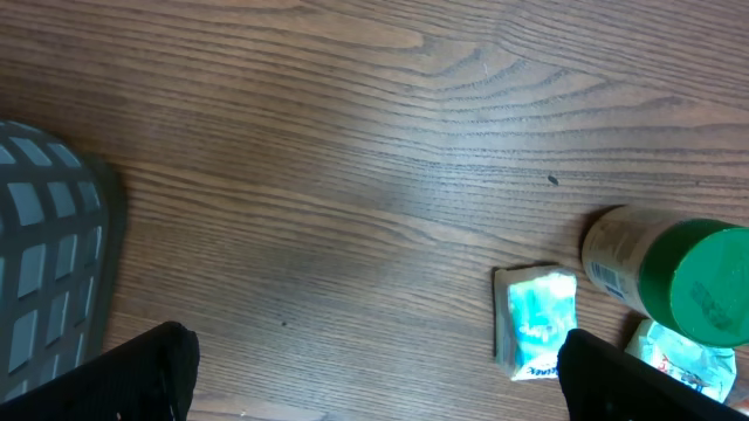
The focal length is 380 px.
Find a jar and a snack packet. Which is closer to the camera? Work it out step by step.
Jar: at (664, 256), depth ≈ 20.1 cm
Snack packet: at (534, 291), depth ≈ 24.9 cm
Comparison: 20.1 < 24.9
Closer: jar
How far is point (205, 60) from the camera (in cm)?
25.0
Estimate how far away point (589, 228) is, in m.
0.274
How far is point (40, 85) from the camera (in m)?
0.250
